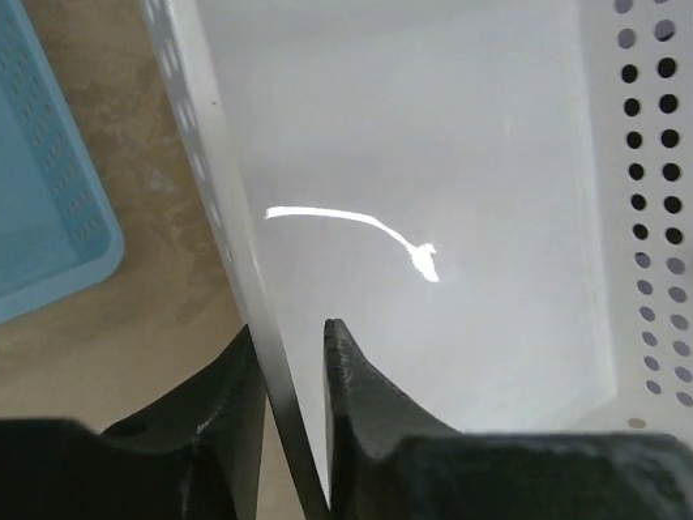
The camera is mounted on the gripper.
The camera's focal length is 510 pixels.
### How far off is the spot at (467, 76) from whoever took this picture? (in mm)
About 207 millimeters.

### distance from camera to the spot at (440, 41)? (in mm)
About 198 millimeters.

### Please report the distance between the lens and the spot at (343, 221). (in mm)
About 192 millimeters.

### How do the spot at (272, 136) and the spot at (569, 339) compare, which is closer to the camera?
The spot at (272, 136).

### How far is the spot at (69, 190) from where the picture was taken? (in mm)
About 267 millimeters.

### How far away from the viewer does the spot at (684, 284) sit? (in mm)
About 235 millimeters.

